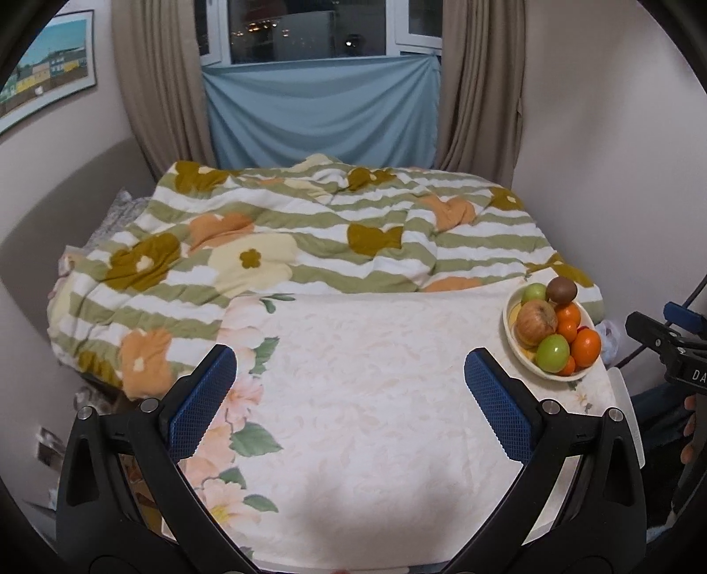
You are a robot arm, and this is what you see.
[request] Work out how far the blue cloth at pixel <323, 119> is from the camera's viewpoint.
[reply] 52.8 in.
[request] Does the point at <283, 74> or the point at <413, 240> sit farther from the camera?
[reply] The point at <283, 74>.
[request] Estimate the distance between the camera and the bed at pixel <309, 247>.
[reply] 31.9 in.
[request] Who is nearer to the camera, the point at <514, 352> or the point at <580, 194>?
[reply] The point at <514, 352>.
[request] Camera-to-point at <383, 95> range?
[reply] 49.3 in.
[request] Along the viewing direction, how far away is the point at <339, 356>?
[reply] 14.7 in.
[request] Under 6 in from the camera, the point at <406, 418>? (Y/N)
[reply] N.
